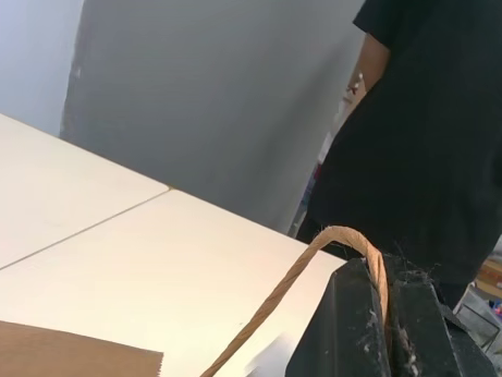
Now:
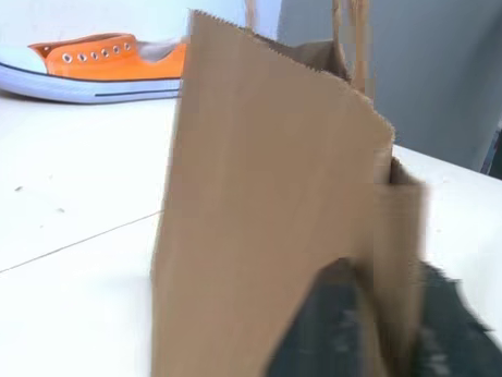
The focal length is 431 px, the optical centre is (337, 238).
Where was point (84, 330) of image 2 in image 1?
out of view
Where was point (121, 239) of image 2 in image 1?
out of view
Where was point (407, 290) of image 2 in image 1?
moved
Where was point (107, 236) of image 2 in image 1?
out of view
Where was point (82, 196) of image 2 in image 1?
out of view
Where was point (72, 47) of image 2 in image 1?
out of view
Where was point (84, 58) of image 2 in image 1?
out of view
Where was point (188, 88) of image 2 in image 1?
out of view
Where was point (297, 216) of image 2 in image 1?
out of view
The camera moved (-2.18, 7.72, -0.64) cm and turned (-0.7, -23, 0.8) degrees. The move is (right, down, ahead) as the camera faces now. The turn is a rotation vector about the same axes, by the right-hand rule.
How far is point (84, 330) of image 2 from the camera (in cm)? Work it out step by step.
In image 1: out of view, so can't triangulate
Depth by eye ≈ 22.9 cm
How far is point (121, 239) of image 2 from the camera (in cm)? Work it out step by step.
In image 1: out of view, so can't triangulate
Depth by eye ≈ 30.3 cm
